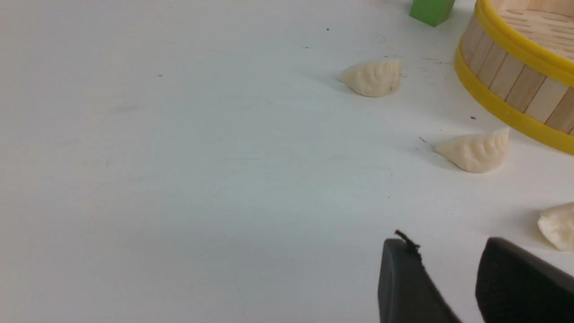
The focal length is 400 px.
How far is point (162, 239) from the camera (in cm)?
22.8
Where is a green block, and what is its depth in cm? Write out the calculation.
Position in the image: (429, 15)
Edge pixels: (410, 13), (450, 13)
Apparent size = 450 - 410 = 40 px
Actual size ≈ 4.4 cm
Depth = focal length * actual size / apparent size = 400 * 4.4 / 40 = 44.0 cm
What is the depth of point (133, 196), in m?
0.25
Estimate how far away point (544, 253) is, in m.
0.25
